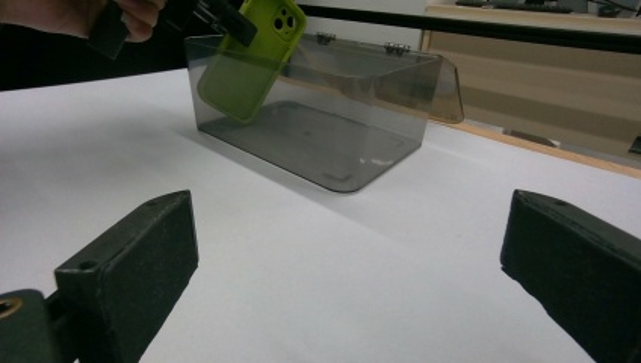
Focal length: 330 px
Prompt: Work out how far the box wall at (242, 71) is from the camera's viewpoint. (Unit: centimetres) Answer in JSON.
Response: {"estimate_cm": 29.3}

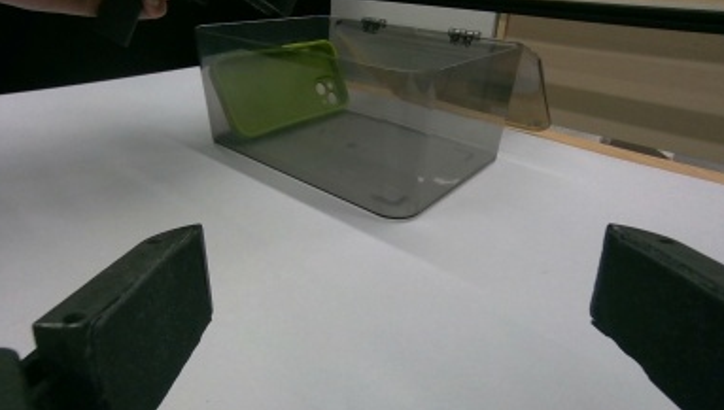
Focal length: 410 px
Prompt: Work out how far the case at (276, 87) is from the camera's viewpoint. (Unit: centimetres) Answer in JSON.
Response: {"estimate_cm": 29.4}

